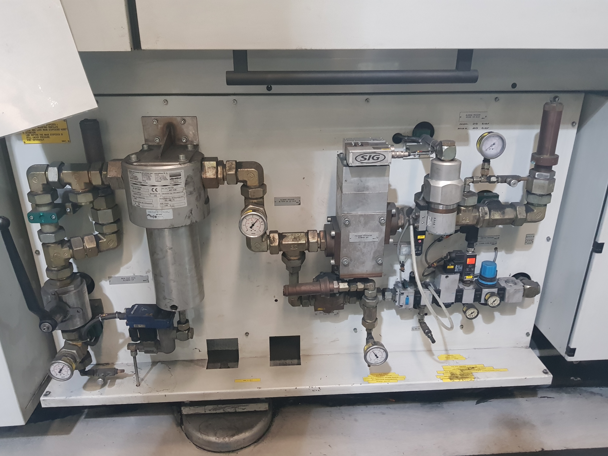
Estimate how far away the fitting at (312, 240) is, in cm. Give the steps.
Opposite edges: (312, 229), (313, 252)
True size ≈ 5.9 cm
Size in the image = √((313 - 312)² + (252 - 229)²) = 23 px
Focal length ≈ 460 px
Distance = focal length × true size / size in the image = 460 × 5.9 / 23 = 118.0 cm
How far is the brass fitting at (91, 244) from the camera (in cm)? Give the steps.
Opposite edges: (88, 235), (93, 256)
True size ≈ 6.0 cm
Size in the image = √((93 - 88)² + (256 - 235)²) = 22 px
Distance = focal length × true size / size in the image = 460 × 6.0 / 22 = 125.5 cm
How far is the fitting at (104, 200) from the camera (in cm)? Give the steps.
Opposite edges: (92, 203), (115, 203)
True size ≈ 6.1 cm
Size in the image = 115 - 92 = 23 px
Distance = focal length × true size / size in the image = 460 × 6.1 / 23 = 122.0 cm
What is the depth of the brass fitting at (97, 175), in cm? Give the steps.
Opposite edges: (97, 161), (96, 186)
True size ≈ 6.2 cm
Size in the image = √((97 - 96)² + (186 - 161)²) = 25 px
Distance = focal length × true size / size in the image = 460 × 6.2 / 25 = 114.1 cm
